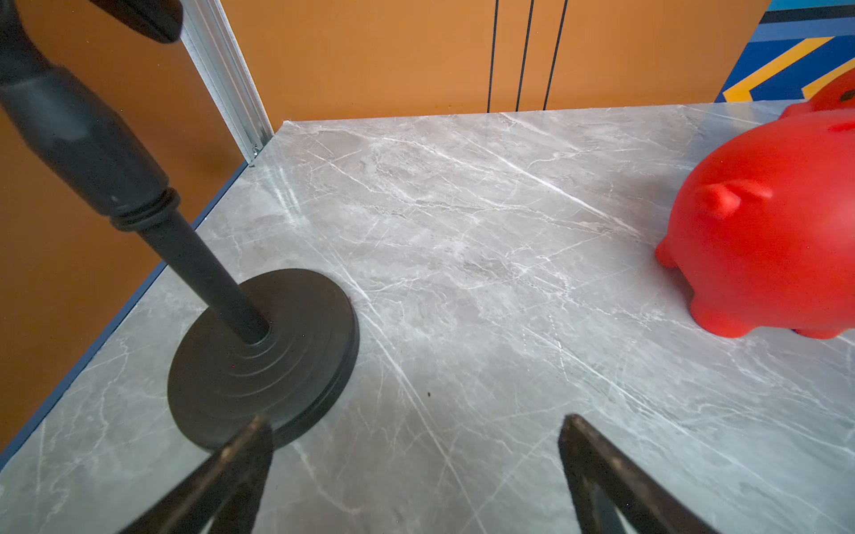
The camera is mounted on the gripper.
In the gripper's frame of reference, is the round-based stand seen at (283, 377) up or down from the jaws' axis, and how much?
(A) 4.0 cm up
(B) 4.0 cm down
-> (B)
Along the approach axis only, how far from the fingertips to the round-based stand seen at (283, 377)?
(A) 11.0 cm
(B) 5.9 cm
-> (B)
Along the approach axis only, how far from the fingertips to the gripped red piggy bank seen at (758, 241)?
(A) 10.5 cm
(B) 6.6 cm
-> (B)
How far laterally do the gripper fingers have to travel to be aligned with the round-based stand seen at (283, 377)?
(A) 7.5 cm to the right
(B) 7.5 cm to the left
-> (B)
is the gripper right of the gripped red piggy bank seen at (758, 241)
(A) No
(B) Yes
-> (A)
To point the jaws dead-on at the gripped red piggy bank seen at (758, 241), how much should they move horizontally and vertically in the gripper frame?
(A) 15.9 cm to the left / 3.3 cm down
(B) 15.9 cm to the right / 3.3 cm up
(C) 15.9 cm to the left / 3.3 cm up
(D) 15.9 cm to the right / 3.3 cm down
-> (B)
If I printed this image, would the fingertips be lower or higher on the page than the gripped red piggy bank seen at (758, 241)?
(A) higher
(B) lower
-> (B)
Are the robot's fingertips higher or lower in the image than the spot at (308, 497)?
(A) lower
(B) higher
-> (B)
